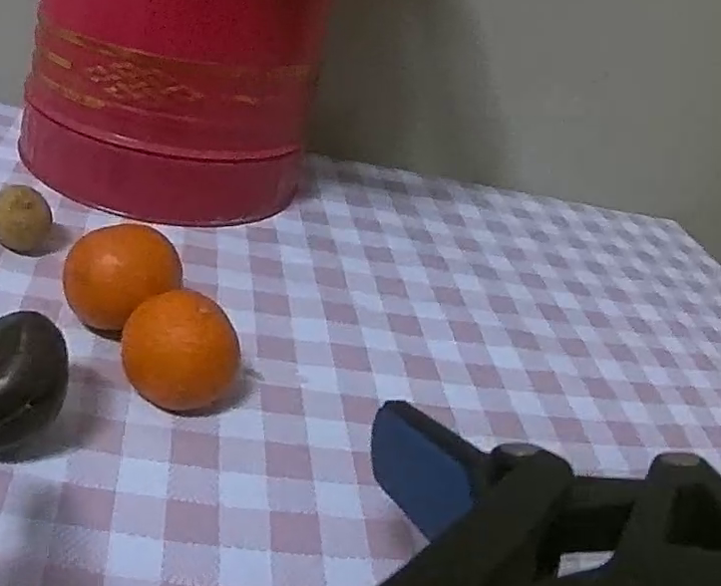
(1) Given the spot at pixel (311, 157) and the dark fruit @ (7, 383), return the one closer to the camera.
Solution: dark fruit @ (7, 383)
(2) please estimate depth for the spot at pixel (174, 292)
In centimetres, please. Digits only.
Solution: 23.0
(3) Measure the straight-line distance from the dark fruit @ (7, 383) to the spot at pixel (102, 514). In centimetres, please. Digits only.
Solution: 4.4
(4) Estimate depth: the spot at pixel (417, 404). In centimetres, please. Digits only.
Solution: 27.6
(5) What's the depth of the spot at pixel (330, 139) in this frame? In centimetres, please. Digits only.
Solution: 48.5
